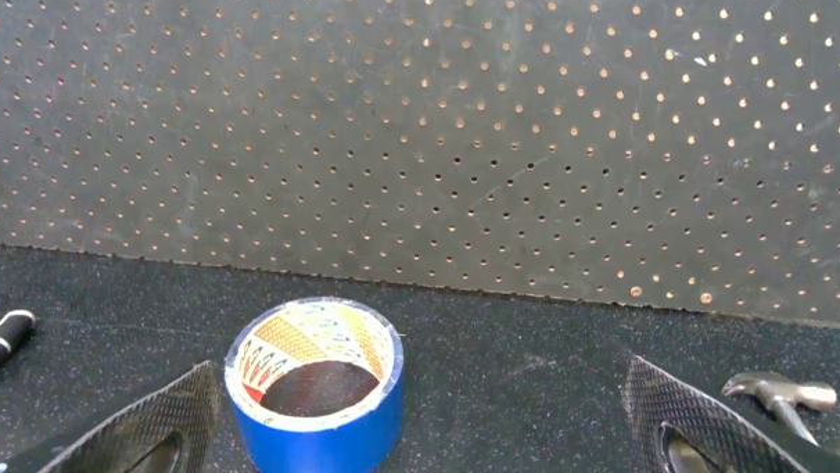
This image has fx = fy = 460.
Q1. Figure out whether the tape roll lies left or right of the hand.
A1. The answer is left.

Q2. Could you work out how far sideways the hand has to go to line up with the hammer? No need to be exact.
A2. My estimate is 205 millimetres right.

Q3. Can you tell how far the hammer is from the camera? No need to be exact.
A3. Roughly 261 millimetres from the viewpoint.

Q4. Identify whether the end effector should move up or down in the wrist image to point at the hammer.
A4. Down, toward the hammer.

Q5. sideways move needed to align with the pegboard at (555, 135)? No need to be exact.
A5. For the pegboard: 85 millimetres right.

